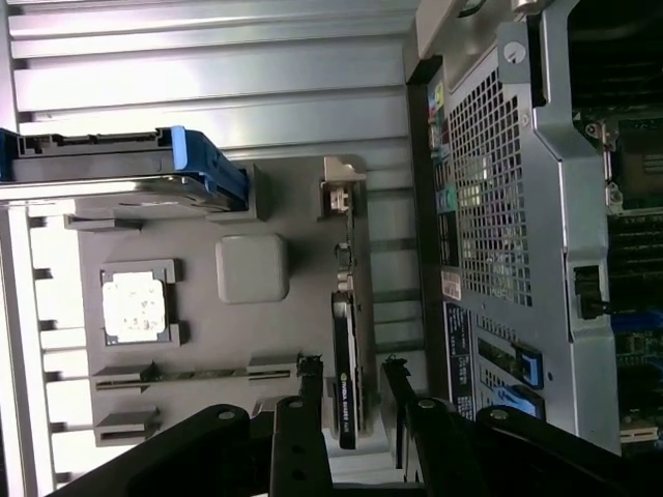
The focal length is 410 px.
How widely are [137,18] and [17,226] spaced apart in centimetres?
18.3

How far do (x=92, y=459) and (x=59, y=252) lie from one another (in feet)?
0.536

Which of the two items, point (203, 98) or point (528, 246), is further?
point (203, 98)

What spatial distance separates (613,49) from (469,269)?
0.208 meters

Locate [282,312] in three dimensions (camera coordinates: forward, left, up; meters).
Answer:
(0.307, 0.036, -0.044)

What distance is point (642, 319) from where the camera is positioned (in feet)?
0.990

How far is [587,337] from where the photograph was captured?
149mm

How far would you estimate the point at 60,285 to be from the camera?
310 millimetres

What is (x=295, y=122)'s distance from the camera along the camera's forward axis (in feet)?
1.022

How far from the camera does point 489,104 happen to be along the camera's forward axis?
202 millimetres

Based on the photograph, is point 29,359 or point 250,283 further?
point 29,359

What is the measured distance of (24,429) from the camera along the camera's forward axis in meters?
0.314

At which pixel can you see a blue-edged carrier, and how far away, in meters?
(202, 167), 0.160 meters

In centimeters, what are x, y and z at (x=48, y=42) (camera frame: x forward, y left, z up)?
(30.7, 21.5, 16.1)

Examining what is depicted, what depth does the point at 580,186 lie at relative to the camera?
0.147 meters

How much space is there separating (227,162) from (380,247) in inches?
5.75

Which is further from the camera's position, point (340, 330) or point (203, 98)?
point (203, 98)

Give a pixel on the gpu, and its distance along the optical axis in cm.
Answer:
(347, 384), 23.6 cm

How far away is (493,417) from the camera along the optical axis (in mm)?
101
